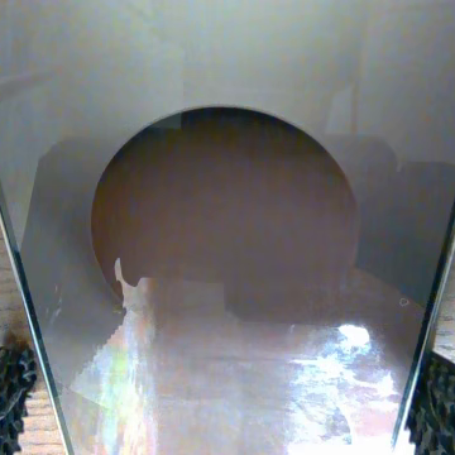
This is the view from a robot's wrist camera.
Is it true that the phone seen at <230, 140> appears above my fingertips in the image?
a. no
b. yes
b. yes
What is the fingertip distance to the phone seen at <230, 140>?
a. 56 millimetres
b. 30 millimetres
a. 56 millimetres
